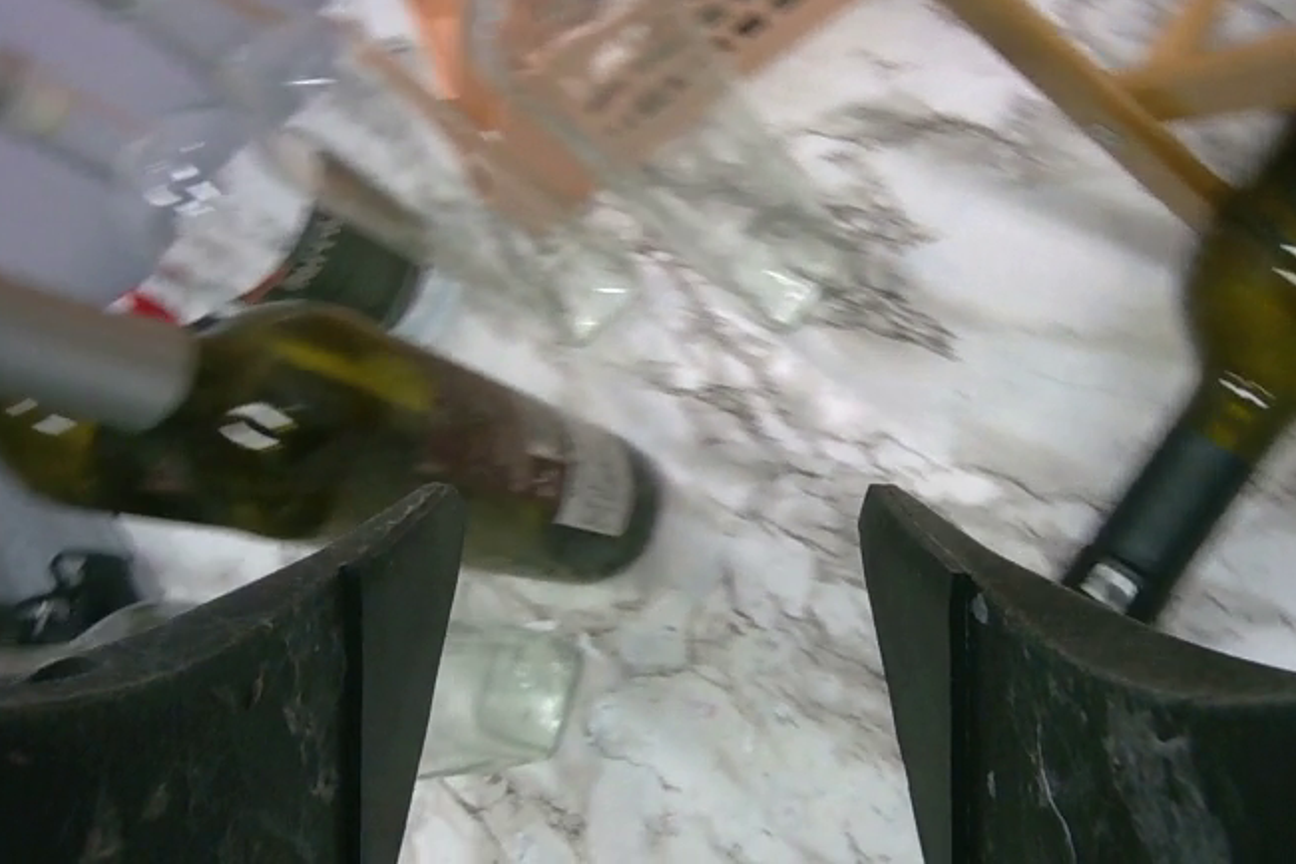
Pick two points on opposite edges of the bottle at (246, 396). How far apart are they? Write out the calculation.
True size ≈ 6.3 cm
Opposite edges: (224, 526), (263, 304)
Size in the image = √((263 − 224)² + (526 − 304)²) = 225 px
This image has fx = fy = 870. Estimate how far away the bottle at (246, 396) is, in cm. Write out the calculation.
Depth = focal length × true size ÷ size in the image = 870 × 6.3 ÷ 225 = 24.4 cm
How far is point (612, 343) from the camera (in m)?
0.442
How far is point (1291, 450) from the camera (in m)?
0.301
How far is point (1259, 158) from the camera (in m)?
0.248
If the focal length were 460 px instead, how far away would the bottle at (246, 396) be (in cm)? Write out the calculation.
Depth = focal length × true size ÷ size in the image = 460 × 6.3 ÷ 225 = 12.9 cm
